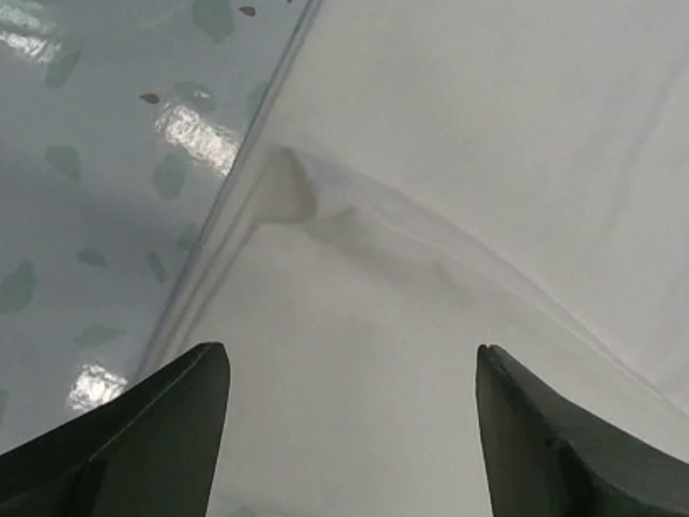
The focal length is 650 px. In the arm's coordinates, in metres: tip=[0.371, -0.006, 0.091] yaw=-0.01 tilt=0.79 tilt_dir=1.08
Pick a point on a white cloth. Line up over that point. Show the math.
White cloth: pixel (623, 58)
Where the gripper would land: (255, 285)
Gap right in the picture ≈ 0.164 m
Gap up in the picture ≈ 0.086 m
Picture right, in the arm's axes = (cos(yaw), sin(yaw)) = (cos(-0.01), sin(-0.01)) = (1.000, -0.010)
Picture up, in the arm's axes = (-sin(yaw), cos(yaw)) = (0.010, 1.000)
Move = gap right × picture right + gap up × picture up = 0.164 × (1.000, -0.010) + 0.086 × (0.010, 1.000) = (0.165, 0.084) m
New position = tip + move = (0.371, -0.006) + (0.165, 0.084) = (0.536, 0.078) m
Distance to move = √(0.165² + 0.084²) = 0.185 m
Lined up before the move (within 0.02 m)? 0.185 ≥ 0.02, so no
